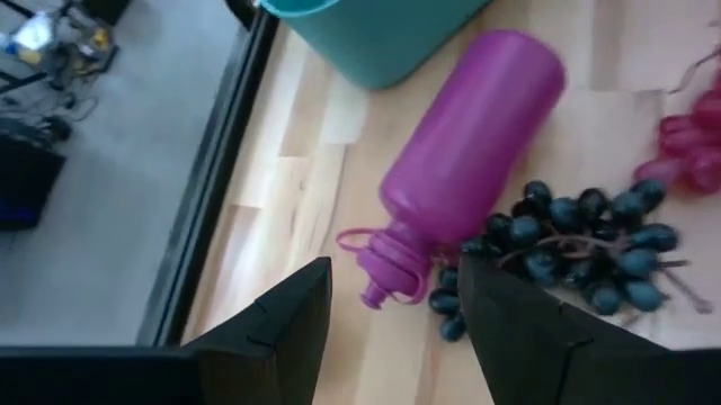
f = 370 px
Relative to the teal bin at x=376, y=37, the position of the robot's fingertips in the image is lower.
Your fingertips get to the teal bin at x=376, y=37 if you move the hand 1 millimeter left, 81 millimeters up and 203 millimeters forward.
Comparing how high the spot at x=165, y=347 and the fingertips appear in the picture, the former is lower.
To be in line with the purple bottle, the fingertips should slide 36 millimeters right.
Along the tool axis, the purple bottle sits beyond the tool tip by 111 millimeters.
